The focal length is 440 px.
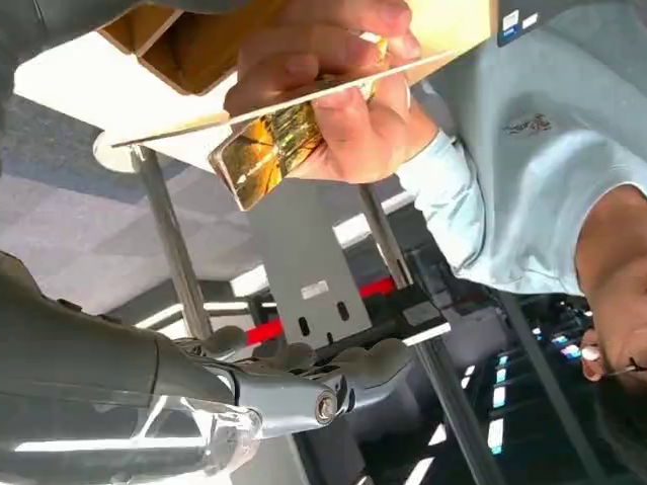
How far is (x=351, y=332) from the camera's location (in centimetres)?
101.6

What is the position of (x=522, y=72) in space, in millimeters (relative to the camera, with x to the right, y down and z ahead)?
(274, -235, 624)

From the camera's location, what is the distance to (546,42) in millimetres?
626

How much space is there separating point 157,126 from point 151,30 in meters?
0.272

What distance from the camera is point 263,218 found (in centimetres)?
116.1

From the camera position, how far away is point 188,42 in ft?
0.733

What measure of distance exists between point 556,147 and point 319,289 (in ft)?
2.042

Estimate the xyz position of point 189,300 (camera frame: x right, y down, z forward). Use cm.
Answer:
(-44.1, 19.0, 141.2)

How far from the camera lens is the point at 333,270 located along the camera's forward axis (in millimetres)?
1081

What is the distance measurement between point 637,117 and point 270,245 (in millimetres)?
781

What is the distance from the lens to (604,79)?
62.0 centimetres

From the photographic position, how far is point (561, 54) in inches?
24.54

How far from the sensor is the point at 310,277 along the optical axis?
108.4 cm

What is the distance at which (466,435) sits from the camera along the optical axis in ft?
10.364

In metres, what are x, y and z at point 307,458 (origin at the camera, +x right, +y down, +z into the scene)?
(-0.143, 1.854, 3.732)
